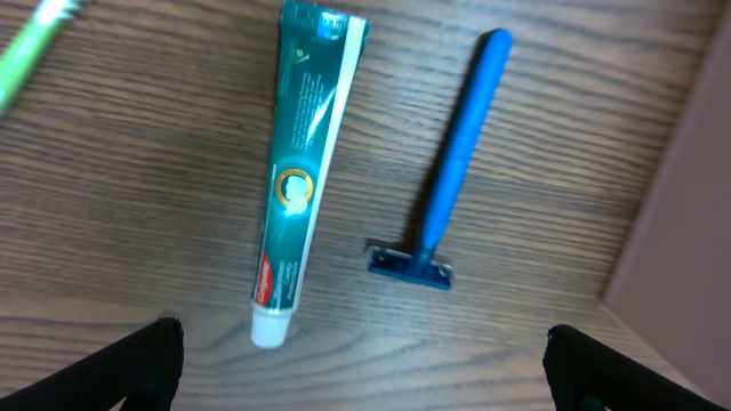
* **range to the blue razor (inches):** 6.5
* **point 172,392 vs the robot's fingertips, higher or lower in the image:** lower
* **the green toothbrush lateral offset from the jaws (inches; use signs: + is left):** 5.1
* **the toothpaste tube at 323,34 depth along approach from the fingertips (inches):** 3.4
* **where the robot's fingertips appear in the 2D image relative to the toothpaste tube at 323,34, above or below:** below
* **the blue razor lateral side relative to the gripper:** right
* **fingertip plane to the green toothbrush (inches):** 3.1
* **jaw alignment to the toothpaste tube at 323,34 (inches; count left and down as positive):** (0.6, -2.7)
